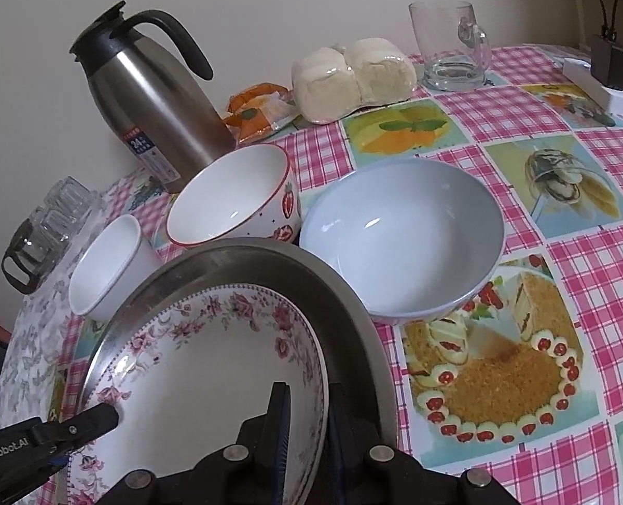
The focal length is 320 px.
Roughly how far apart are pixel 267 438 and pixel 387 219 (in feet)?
0.539

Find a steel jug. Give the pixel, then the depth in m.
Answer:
[150, 99], 0.315 m

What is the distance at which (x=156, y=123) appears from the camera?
332 mm

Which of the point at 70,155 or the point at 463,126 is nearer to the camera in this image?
the point at 463,126

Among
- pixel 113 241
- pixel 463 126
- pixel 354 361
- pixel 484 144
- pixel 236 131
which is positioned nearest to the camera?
pixel 354 361

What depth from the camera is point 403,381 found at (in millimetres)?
166

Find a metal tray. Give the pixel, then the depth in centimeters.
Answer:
(347, 316), 12.9 centimeters

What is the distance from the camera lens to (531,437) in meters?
0.118

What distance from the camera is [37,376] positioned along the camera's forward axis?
0.313 meters

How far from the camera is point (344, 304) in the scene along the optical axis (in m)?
0.132

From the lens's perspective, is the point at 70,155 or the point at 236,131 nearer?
the point at 236,131

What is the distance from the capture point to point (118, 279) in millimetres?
235

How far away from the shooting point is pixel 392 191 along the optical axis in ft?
0.675

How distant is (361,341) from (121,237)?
0.303 metres

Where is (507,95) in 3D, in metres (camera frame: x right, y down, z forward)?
(0.233, -0.201, 0.299)

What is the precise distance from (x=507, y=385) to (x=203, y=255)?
0.201 meters

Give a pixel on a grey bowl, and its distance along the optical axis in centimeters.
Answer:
[404,233], 20.6 centimeters

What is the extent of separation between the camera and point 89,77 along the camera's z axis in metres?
0.281

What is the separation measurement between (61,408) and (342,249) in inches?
14.30

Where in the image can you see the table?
(580, 275)

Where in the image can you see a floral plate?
(202, 368)

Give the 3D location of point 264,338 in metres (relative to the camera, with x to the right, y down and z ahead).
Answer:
(-0.025, 0.045, 0.162)

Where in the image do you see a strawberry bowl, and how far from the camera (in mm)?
(233, 197), 293 mm
